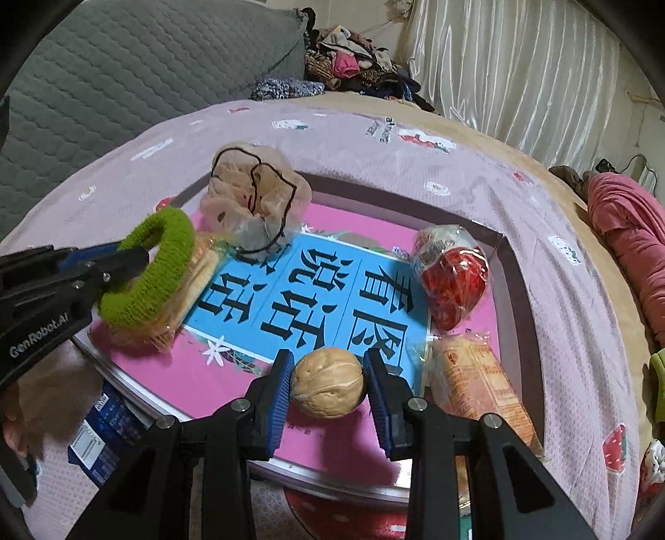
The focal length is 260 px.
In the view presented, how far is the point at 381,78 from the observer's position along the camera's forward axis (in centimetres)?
115.2

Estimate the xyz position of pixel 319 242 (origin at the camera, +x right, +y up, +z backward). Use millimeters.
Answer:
(-8, 39, -204)

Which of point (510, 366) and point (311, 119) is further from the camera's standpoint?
point (311, 119)

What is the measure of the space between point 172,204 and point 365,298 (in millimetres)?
185

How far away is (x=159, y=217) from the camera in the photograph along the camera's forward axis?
12.2 cm

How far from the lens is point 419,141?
17.73 inches

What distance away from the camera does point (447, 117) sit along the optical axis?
157.3 cm

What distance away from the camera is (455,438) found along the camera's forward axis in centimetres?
6.2

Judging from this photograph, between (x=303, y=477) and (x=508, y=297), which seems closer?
(x=303, y=477)

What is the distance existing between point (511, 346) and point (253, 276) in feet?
0.637

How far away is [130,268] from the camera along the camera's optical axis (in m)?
0.113

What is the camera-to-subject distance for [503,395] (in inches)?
3.77

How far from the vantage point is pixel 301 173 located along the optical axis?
22.9 cm

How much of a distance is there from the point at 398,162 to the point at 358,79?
134.3cm

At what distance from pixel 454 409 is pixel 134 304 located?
6.40 inches

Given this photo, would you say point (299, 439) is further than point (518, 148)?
No

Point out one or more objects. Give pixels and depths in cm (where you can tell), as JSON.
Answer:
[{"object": "round wrapped snack", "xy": [452, 277], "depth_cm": 14.0}, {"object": "fuzzy hair ring", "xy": [154, 269]}, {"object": "walnut", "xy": [328, 389], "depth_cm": 9.6}, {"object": "shallow box", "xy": [516, 291], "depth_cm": 16.7}, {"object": "sheer scrunchie", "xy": [254, 204], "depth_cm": 18.9}, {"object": "flat packet", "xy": [474, 381], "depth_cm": 10.5}]

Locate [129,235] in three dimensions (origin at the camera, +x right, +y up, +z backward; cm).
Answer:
(-12.9, 3.6, -12.3)
